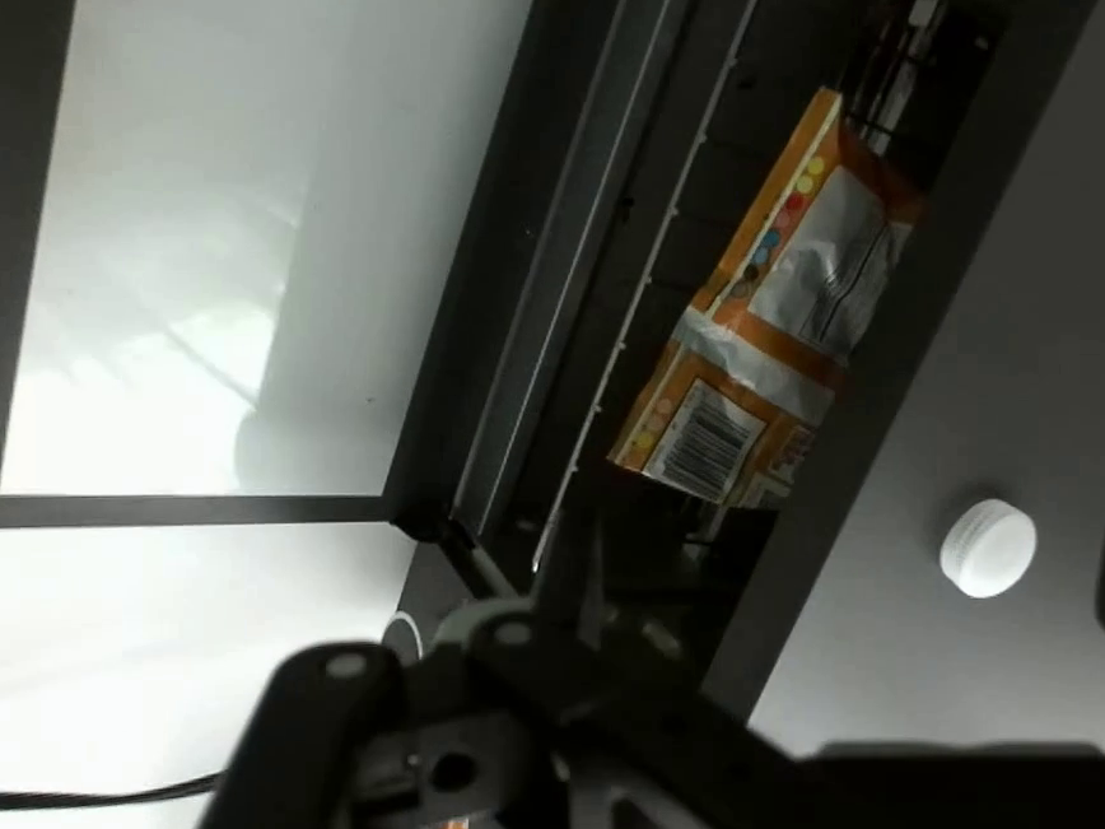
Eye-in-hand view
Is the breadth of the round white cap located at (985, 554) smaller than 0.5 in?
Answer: no
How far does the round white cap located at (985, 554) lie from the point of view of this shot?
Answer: 24.4 cm
